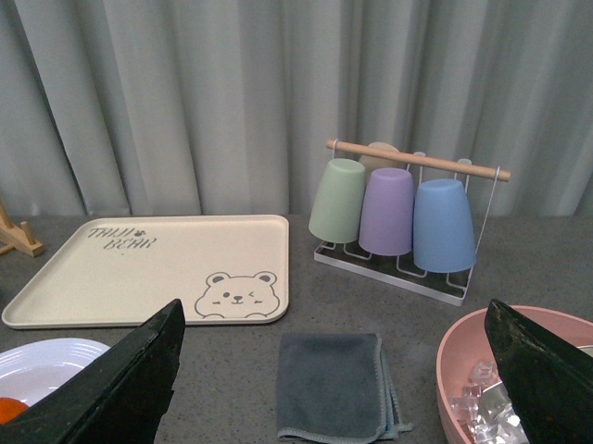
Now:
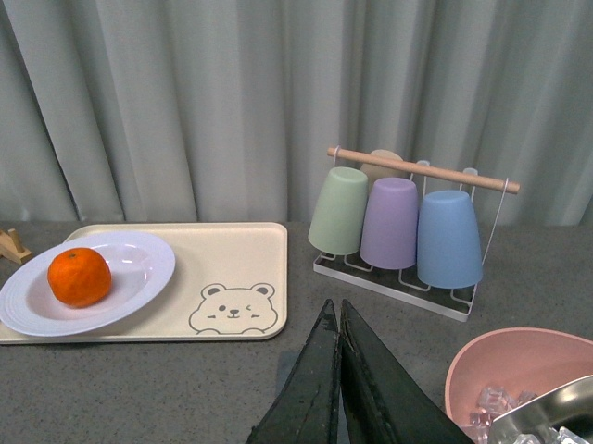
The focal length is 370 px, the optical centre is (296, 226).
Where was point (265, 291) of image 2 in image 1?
[267, 279]
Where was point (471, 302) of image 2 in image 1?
[466, 288]
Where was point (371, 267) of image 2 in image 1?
[369, 255]
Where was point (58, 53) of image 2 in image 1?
[67, 51]
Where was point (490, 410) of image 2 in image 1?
[481, 383]
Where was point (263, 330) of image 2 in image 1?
[266, 315]
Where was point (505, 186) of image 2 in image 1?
[496, 174]
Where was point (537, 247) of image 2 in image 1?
[532, 236]
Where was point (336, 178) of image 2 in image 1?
[335, 168]
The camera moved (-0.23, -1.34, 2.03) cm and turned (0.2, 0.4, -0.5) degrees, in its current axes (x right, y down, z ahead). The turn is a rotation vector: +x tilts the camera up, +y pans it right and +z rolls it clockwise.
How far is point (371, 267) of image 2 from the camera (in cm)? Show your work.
Match in image 1: (369, 255)
Lens distortion: small
Without the rotation = (369, 255) rotated by (-0.2, -0.4, 0.5) degrees = (366, 257)
Parallax in y = 257 - 267 = -10 px
Pixels from centre = 257 - 226 = 31 px
Depth = (focal length * move down - pixels from centre * move ahead) / parallax = (370 * (-1.34) - 31 * 2.03) / (-10) = (-495.8 - 62.93) / (-10) = -558.73 / (-10) = 55.9 cm
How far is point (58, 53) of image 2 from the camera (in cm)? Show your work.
Match in image 1: (67, 51)
Lens distortion: small
Without the rotation = (67, 51) rotated by (-0.2, -0.4, 0.5) degrees = (65, 50)
Parallax in x = 65 - 58 = 7 px, too small to triangulate
Depth: about 54.3 cm
